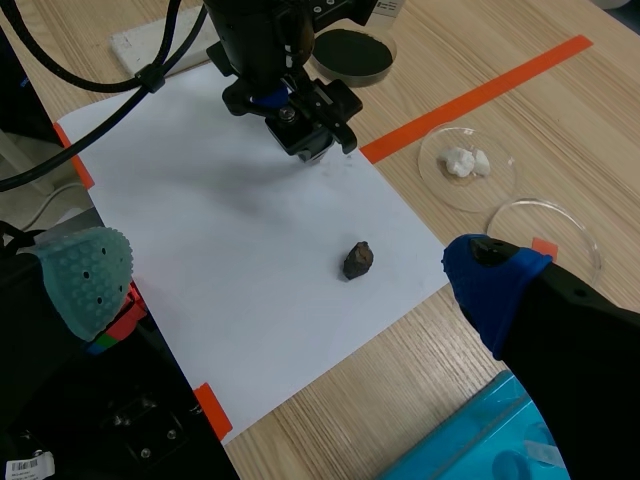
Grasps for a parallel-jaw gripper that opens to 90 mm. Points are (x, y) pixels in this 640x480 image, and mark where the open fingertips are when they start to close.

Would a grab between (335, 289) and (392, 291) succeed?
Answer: No

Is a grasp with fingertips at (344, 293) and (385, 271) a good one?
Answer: No

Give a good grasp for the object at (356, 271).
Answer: [[333, 253], [383, 274]]

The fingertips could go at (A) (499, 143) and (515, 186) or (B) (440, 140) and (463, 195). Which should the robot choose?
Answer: B

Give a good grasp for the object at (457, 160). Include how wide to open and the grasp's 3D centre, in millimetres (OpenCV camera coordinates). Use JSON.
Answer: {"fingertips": [[457, 144], [472, 189]], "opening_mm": 48, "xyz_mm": [123, -64, 347]}

